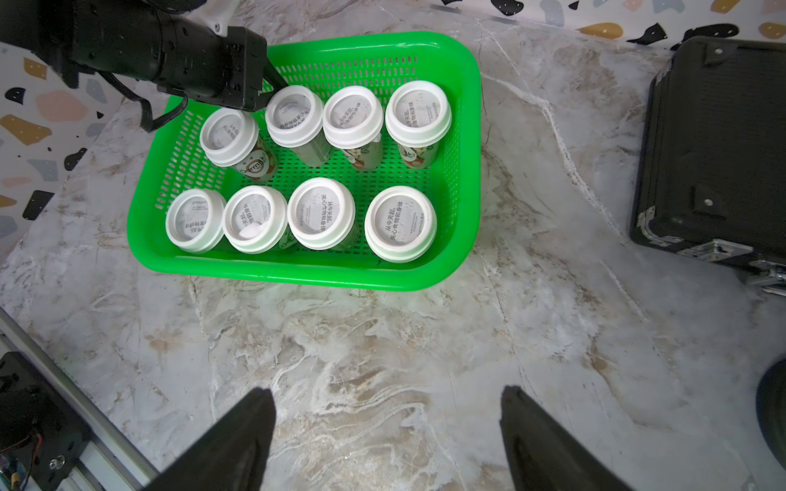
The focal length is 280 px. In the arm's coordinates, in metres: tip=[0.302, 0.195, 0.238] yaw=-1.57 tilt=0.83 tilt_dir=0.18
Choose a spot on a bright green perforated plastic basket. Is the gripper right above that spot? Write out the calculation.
Bright green perforated plastic basket: at (306, 273)
Spot straight below the gripper: (428, 366)
Offset right in the picture ~ -0.101 m
Offset up in the picture ~ 0.076 m
Picture right, in the arm's axes = (cos(yaw), sin(yaw)) = (cos(-1.57), sin(-1.57)) = (0.001, -1.000)
Picture up, in the arm's axes = (-sin(yaw), cos(yaw)) = (1.000, 0.001)
Move = offset right * picture right + offset up * picture up = -0.101 * (0.001, -1.000) + 0.076 * (1.000, 0.001) = (0.076, 0.101) m
New position = tip + move = (0.302, 0.195) + (0.076, 0.101) = (0.378, 0.296) m
Length of the move = sqrt(0.076**2 + 0.101**2) = 0.126 m
Lined up (within 0.02 m)? 0.126 >= 0.02, so no
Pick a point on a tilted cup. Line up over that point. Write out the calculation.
Tilted cup: at (254, 164)
Spot straight below the gripper: (428, 366)
Offset right in the picture ~ -0.210 m
Offset up in the picture ~ 0.225 m
Picture right, in the arm's axes = (cos(yaw), sin(yaw)) = (cos(-1.57), sin(-1.57)) = (0.001, -1.000)
Picture up, in the arm's axes = (-sin(yaw), cos(yaw)) = (1.000, 0.001)
Move = offset right * picture right + offset up * picture up = -0.210 * (0.001, -1.000) + 0.225 * (1.000, 0.001) = (0.225, 0.210) m
New position = tip + move = (0.302, 0.195) + (0.225, 0.210) = (0.527, 0.405) m
Length of the move = sqrt(0.225**2 + 0.210**2) = 0.308 m
Lined up before the move (within 0.02 m)? 0.308 >= 0.02, so no
